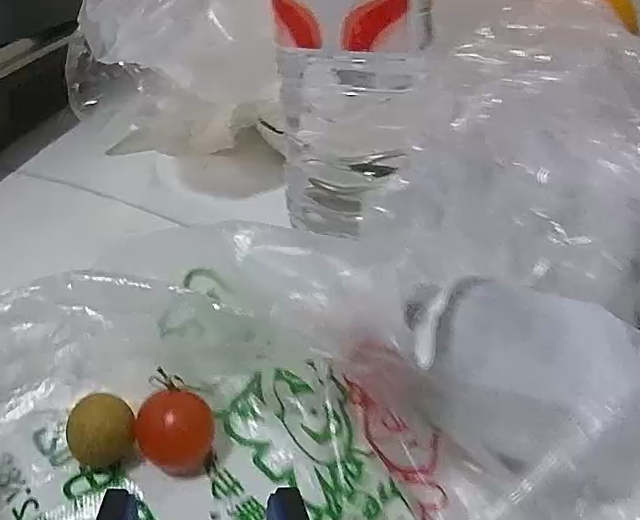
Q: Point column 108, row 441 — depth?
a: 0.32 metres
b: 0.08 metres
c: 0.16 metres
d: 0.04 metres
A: c
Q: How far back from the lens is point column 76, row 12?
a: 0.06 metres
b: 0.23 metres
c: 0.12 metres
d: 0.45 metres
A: d
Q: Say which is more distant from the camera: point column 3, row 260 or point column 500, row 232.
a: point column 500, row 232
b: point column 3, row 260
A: b
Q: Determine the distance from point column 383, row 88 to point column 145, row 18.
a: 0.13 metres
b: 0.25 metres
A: a
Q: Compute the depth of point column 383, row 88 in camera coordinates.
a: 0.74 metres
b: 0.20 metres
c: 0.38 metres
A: b
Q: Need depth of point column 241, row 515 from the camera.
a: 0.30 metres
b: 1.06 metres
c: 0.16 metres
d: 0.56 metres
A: c
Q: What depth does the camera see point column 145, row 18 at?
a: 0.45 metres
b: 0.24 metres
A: b
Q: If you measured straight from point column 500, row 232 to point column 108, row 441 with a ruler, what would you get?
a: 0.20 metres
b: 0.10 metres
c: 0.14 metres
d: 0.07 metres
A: c
